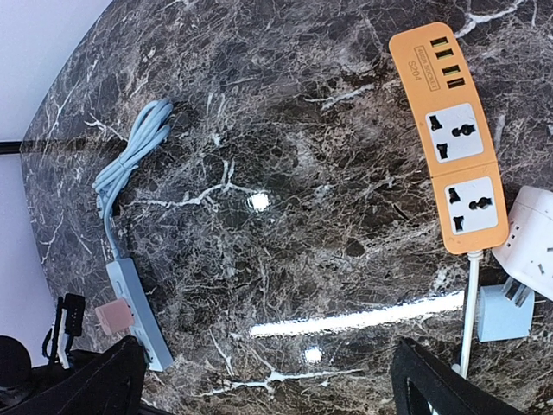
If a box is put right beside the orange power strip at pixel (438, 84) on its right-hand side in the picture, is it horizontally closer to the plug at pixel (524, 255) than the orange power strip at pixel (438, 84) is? Yes
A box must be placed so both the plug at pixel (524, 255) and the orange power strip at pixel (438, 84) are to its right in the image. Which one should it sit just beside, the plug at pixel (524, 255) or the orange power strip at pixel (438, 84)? The orange power strip
